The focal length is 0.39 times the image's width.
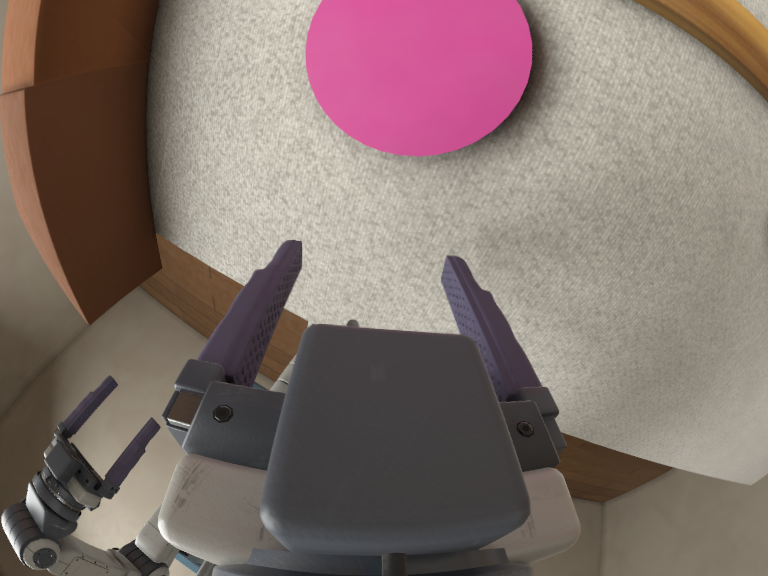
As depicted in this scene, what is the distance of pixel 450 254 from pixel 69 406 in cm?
256.1

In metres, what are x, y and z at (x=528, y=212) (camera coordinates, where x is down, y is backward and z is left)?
(-0.046, -0.164, -0.089)

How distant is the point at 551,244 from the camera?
0.555 ft

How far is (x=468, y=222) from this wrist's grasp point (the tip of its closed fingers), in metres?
0.07

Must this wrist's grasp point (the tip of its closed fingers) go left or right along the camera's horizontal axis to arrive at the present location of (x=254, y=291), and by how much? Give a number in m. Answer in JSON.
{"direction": "left", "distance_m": 0.045}

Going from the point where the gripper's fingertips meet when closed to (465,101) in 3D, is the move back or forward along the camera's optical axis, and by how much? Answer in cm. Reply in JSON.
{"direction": "back", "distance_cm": 4.2}

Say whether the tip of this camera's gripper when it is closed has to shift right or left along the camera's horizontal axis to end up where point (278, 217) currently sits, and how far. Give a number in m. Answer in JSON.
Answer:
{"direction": "left", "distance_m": 0.080}

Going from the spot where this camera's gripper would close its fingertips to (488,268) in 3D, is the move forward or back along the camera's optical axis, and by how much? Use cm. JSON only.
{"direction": "forward", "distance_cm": 2.6}

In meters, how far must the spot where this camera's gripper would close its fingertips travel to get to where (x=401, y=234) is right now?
0.04

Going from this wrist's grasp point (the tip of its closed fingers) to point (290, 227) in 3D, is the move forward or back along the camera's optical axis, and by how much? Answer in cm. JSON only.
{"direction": "forward", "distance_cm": 6.3}

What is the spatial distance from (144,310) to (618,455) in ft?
12.09

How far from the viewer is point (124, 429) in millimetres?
1248

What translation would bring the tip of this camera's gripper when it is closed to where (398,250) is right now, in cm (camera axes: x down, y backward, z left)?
(-1.1, -4.3, -1.6)

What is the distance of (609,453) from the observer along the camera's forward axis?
1.29 metres

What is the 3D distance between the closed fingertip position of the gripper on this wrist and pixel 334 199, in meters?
0.07

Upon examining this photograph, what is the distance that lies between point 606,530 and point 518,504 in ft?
10.27

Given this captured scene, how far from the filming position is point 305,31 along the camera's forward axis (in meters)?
0.14

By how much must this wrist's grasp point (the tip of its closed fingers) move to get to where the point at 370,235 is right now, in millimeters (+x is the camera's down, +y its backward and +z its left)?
(-22, -43, 4)

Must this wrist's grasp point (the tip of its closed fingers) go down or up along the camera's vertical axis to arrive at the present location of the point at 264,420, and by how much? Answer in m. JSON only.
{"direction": "down", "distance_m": 0.043}

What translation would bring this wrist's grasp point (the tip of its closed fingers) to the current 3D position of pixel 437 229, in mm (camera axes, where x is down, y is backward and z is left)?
(-23, -24, -41)
